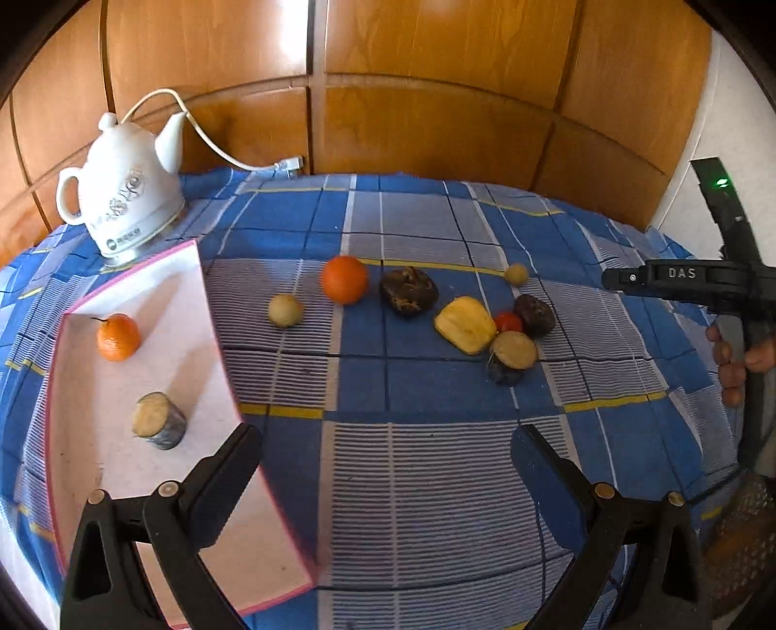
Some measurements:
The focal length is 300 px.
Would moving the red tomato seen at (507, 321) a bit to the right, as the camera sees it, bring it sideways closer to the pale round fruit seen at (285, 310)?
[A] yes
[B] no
[B]
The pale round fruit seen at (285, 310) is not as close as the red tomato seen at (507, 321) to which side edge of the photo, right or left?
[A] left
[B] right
[B]
